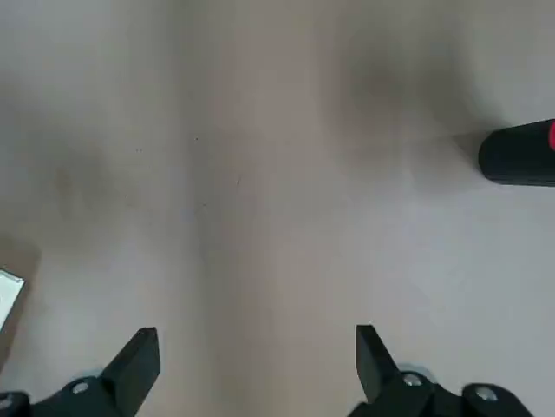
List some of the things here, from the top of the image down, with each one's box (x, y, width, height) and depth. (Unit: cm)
1. black cylindrical object: [479, 120, 76, 66]; 44.3 cm
2. white rectangular object: [0, 270, 24, 59]; 58.5 cm

